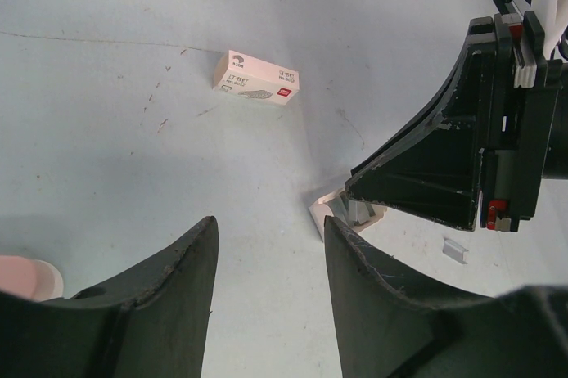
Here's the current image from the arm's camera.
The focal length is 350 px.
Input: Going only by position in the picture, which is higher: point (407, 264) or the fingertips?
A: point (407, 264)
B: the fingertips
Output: B
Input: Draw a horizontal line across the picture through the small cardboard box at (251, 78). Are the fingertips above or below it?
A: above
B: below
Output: B
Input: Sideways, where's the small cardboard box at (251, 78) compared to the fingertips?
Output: Left by 0.5 inches
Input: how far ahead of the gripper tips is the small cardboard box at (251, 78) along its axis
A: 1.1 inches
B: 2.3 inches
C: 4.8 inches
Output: C
